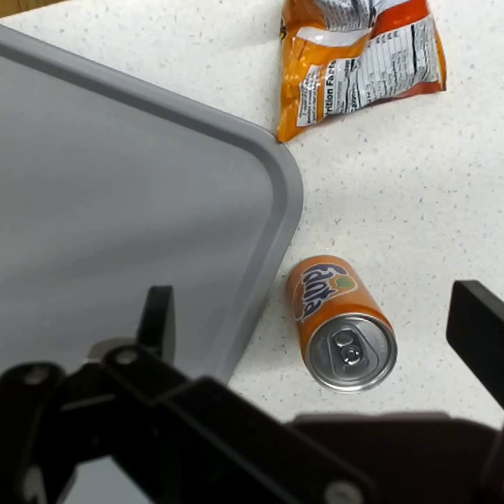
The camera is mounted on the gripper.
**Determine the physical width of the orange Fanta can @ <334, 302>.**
About 5.0 cm, judging by the image.

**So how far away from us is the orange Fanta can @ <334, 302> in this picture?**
Somewhere near 30.8 cm.

